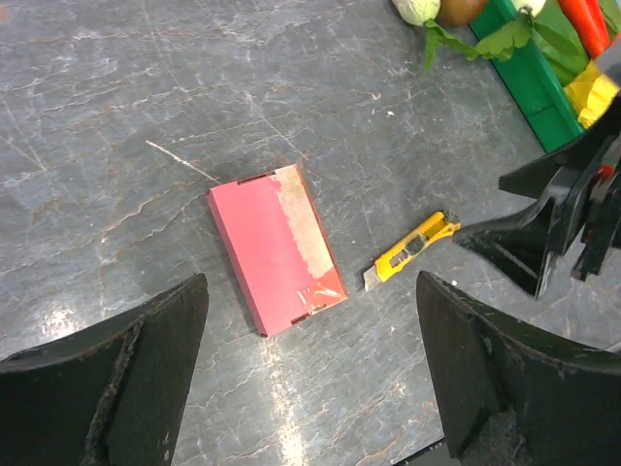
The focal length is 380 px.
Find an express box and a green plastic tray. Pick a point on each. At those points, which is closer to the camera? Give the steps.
Express box: pixel (278, 248), depth ≈ 31.7 cm
Green plastic tray: pixel (529, 92), depth ≈ 49.6 cm
Depths: 31.7 < 49.6
Closer to the camera: express box
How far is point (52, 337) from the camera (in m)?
0.264
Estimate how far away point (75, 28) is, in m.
0.298
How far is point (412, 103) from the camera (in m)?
0.440
